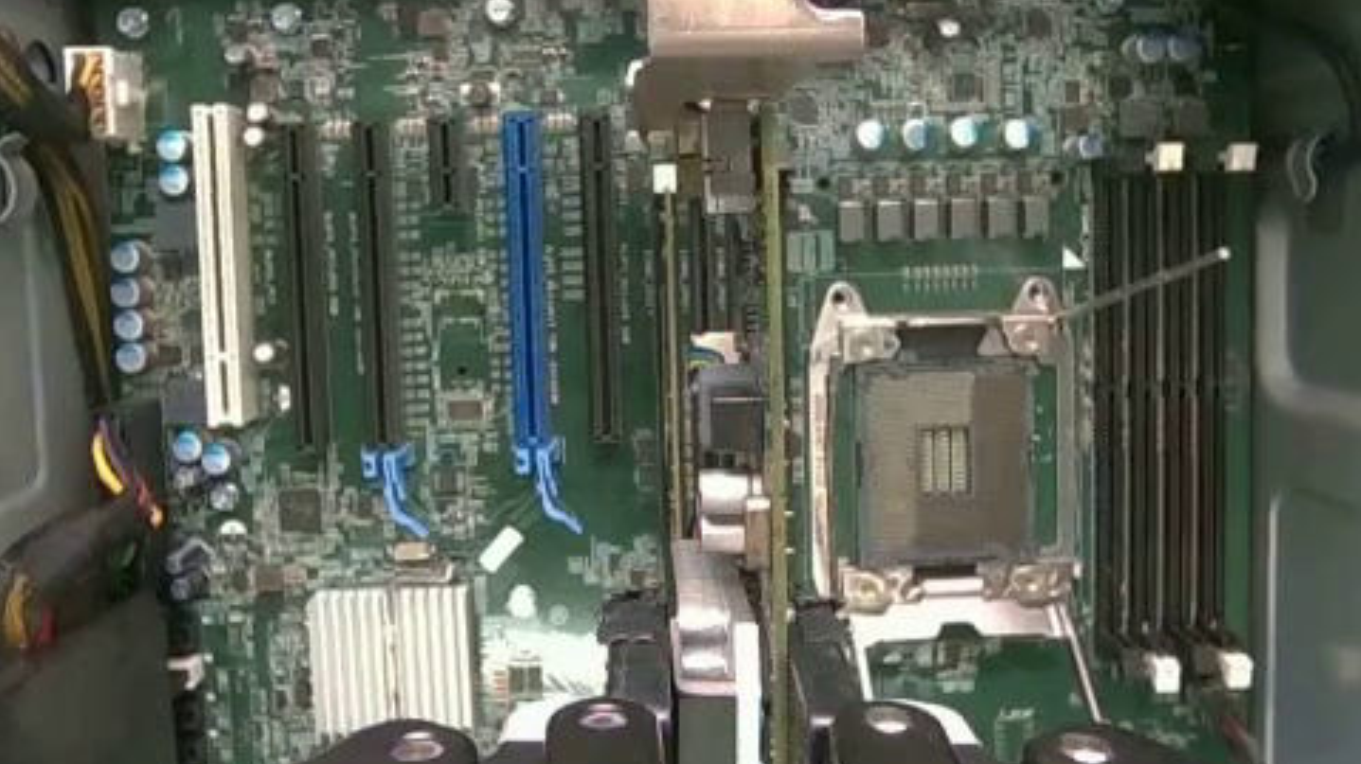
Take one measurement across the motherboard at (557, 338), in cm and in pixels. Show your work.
Actual span ≈ 31.6 cm
Edges: (118, 361), (1245, 304)
Apparent span = √((1245 - 118)² + (361 - 304)²) = 1128 px
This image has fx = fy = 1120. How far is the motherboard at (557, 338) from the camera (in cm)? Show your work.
Depth = focal length × actual span / apparent span = 1120 × 31.6 / 1128 = 31.4 cm
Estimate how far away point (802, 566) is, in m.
0.32
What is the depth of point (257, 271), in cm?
30.7
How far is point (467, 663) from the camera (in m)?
0.31
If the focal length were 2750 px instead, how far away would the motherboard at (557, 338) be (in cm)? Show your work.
Depth = focal length × actual span / apparent span = 2750 × 31.6 / 1128 = 77.0 cm
